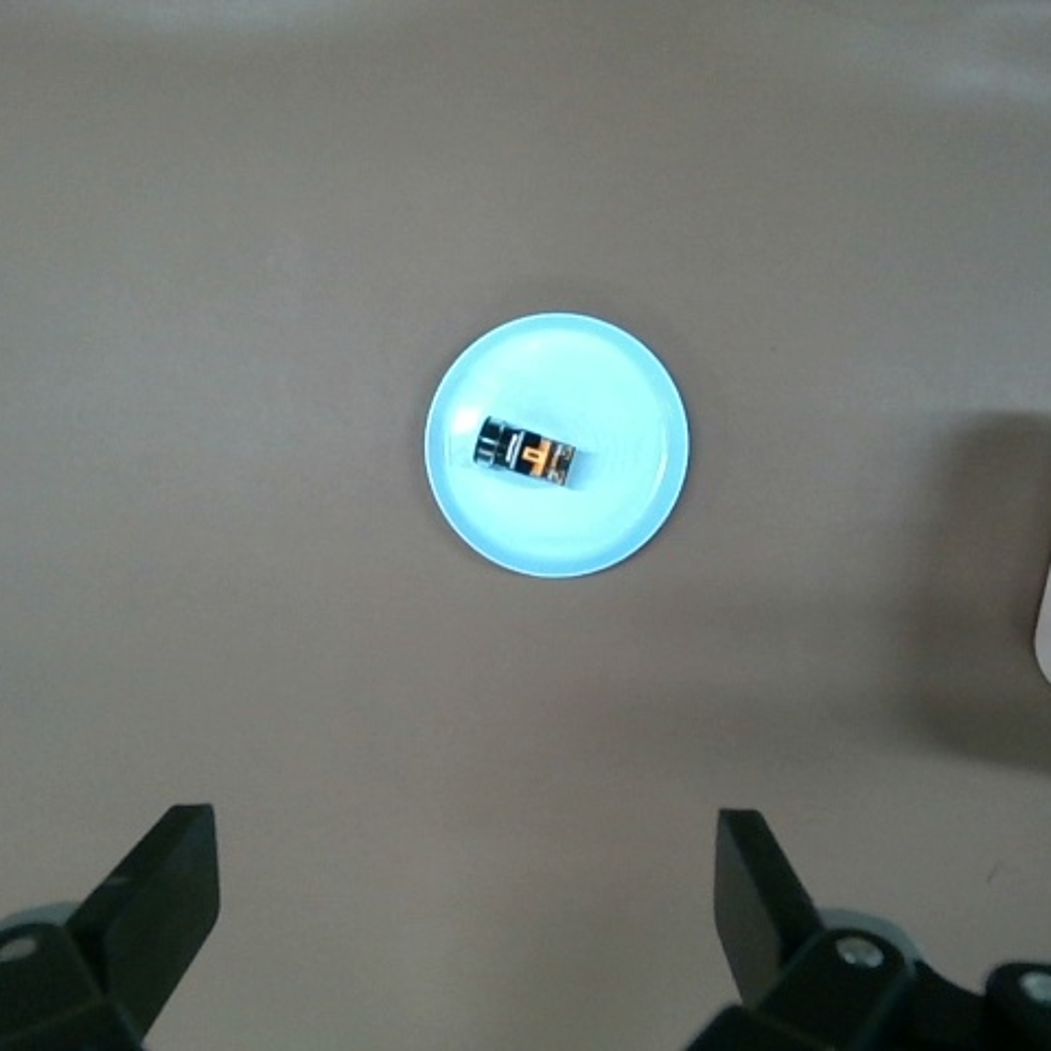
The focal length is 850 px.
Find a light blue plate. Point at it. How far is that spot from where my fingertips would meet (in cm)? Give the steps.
Where the fingertips would meet: pixel (466, 855), depth ≈ 16.4 cm
Light blue plate: pixel (568, 377), depth ≈ 60.9 cm
Forward = object depth - fingertip depth = 60.9 - 16.4 = 44.5 cm
Right of the fingertips ≈ 4.5 cm
Down from the fingertips ≈ -17.5 cm
Distance = √(forward² + right² + down²) = √(44.5² + 4.5² + (-17.5)²) = 48.0 cm
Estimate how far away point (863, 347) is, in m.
0.607
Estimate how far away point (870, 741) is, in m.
0.626
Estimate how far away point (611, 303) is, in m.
0.610
